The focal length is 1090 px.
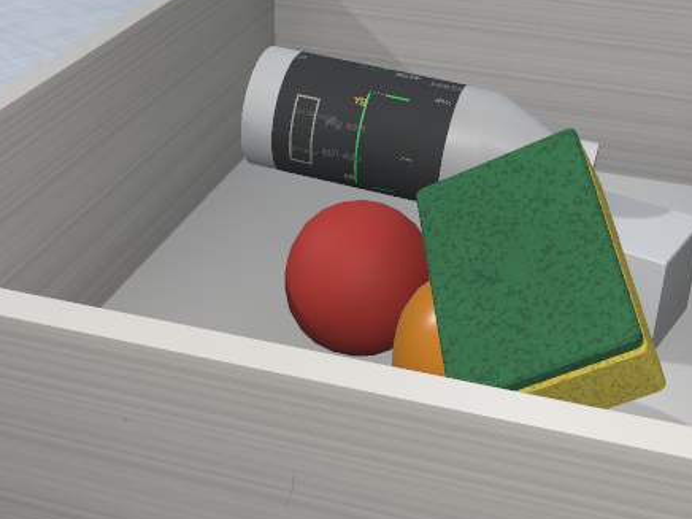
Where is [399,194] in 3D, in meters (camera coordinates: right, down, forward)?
(0.024, -0.030, 0.500)

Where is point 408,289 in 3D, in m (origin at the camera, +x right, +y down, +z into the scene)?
(0.025, 0.012, 0.437)

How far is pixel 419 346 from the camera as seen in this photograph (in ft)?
1.287

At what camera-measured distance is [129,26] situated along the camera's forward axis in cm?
48.2

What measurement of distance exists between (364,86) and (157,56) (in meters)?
0.101

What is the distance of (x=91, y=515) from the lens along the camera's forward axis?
0.312 meters

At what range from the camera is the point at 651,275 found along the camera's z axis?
45.2cm

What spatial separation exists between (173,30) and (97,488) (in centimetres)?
27.9

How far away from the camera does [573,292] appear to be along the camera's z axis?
0.331 meters

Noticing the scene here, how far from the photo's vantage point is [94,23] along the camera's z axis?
33.53 inches

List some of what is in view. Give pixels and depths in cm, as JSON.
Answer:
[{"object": "bottle", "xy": [375, 124], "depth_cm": 48.2}, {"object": "sponge", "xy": [535, 280], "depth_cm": 34.1}]

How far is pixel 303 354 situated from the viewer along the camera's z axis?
0.889 feet

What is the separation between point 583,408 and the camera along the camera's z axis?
9.99 inches
